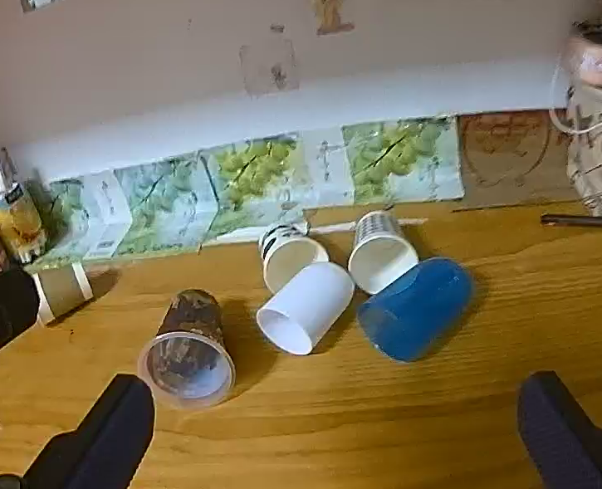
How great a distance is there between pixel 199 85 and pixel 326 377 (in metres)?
0.429

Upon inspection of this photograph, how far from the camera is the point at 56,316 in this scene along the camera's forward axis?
2.037 ft

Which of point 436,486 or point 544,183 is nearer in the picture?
point 436,486

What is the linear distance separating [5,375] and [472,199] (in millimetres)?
653

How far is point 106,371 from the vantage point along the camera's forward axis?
21.10 inches

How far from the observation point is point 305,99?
66.4 centimetres

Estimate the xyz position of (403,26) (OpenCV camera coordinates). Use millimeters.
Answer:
(124, -272, 590)

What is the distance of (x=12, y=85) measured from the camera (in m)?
0.698

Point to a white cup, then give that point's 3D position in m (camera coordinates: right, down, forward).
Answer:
[308,308], at (0.007, 0.061, 0.488)

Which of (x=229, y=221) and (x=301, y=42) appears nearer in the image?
(x=301, y=42)

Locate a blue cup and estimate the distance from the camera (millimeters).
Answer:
(414,308), 443 millimeters

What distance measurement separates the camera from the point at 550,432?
91 millimetres

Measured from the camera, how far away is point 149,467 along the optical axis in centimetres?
41.9

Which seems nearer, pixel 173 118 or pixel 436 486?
pixel 436 486

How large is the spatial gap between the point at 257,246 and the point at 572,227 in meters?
0.401

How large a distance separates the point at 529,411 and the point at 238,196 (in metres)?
0.685

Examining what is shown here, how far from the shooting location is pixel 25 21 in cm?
63.2

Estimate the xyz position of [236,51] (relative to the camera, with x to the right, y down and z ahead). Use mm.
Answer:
(-88, -252, 636)

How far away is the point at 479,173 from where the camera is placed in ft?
2.259
